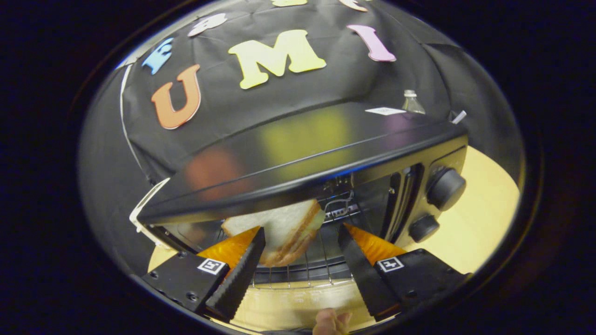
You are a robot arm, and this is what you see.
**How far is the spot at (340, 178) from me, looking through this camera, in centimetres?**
6.7 cm

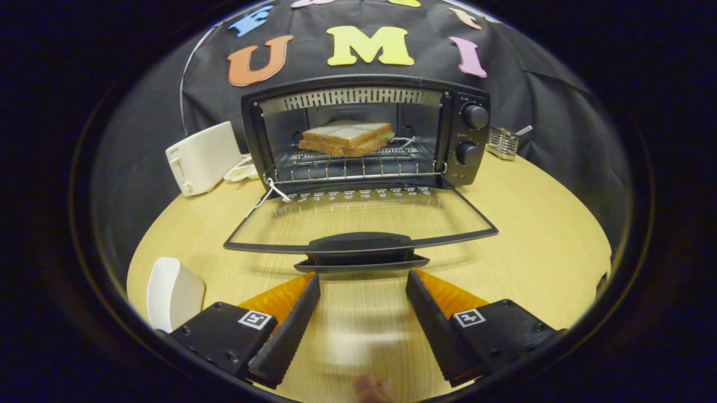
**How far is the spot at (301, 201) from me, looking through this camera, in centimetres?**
25.7 cm

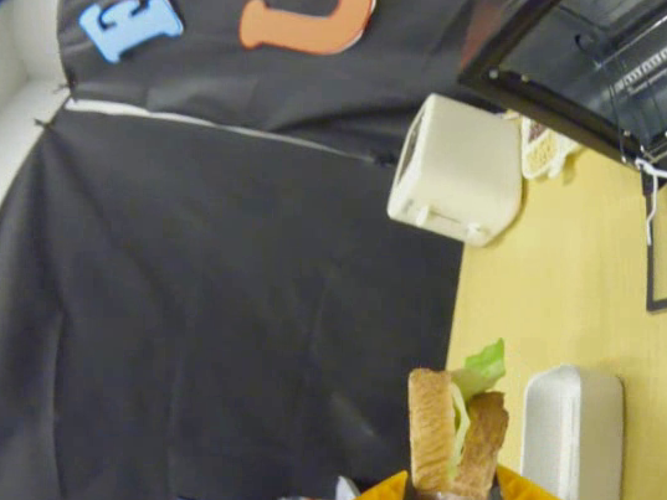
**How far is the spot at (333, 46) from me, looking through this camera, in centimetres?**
74.9 cm

